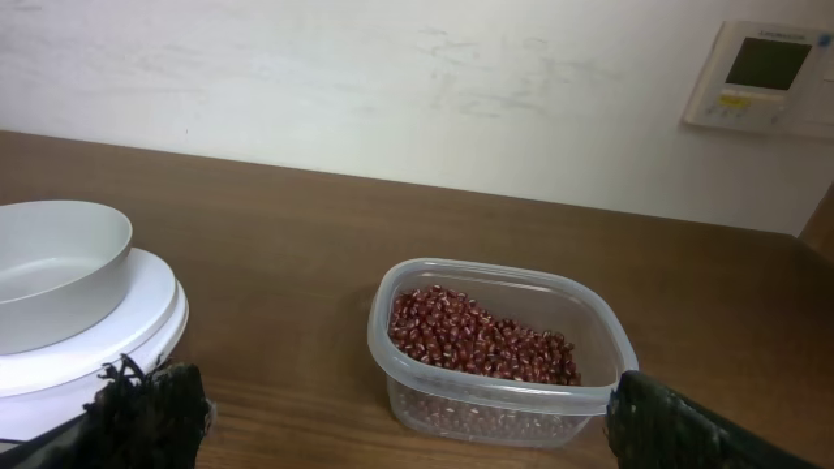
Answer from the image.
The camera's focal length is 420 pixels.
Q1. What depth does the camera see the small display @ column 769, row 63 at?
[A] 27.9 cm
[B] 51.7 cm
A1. [B]

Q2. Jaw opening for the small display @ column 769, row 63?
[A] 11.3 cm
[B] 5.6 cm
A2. [B]

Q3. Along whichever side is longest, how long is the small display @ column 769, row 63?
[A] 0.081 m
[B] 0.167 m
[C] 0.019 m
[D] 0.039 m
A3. [A]

